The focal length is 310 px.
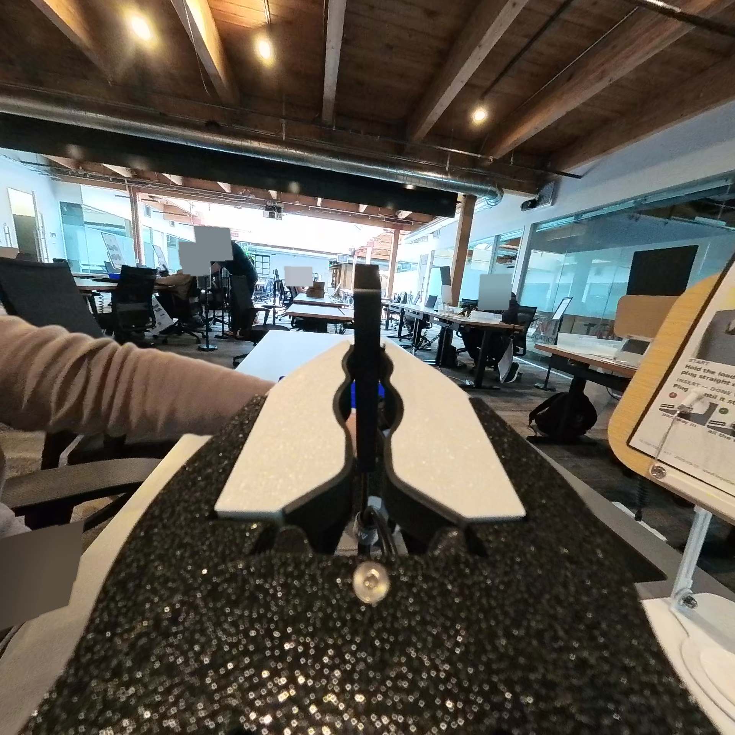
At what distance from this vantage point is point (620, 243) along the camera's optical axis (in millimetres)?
4010

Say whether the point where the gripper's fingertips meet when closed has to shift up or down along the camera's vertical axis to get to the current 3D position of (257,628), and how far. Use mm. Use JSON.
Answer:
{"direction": "down", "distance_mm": 47}

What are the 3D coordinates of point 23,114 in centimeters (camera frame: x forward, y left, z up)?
(385.6, 429.6, 316.7)

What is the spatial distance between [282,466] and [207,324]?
4.79 meters

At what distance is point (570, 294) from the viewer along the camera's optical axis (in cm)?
473.1

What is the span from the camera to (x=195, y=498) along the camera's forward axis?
6.6 centimetres

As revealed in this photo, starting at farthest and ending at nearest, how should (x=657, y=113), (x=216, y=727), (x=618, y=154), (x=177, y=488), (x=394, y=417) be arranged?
1. (x=618, y=154)
2. (x=657, y=113)
3. (x=394, y=417)
4. (x=177, y=488)
5. (x=216, y=727)

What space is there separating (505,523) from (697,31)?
4.87 metres

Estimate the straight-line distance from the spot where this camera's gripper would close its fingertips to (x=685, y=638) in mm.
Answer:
460

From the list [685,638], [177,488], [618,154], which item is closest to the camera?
[177,488]

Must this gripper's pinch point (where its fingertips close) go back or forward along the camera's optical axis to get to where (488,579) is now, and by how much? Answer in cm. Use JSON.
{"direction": "back", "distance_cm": 9.4}

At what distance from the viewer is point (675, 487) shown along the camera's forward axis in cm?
29.3

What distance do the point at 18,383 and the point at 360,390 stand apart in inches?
13.35

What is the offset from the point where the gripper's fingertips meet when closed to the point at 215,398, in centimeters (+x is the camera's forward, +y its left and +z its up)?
(20.6, 17.3, -4.4)

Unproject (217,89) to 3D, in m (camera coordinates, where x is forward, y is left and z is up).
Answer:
(3.662, 1.780, 3.299)

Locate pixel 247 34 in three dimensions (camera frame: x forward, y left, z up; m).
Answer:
(3.212, 1.254, 3.471)

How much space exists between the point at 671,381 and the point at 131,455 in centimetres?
124.5

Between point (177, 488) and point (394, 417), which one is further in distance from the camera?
point (394, 417)

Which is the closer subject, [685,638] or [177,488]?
[177,488]

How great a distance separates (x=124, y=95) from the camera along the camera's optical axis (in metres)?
4.01

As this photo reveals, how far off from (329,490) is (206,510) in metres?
0.03

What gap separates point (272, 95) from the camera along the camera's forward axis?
4.19 metres

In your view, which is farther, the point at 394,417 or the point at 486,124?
the point at 486,124

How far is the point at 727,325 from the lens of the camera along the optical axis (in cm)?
30.9

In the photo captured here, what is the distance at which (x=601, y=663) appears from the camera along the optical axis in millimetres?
42

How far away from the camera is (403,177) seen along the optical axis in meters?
4.67

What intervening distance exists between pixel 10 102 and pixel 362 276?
6458 mm
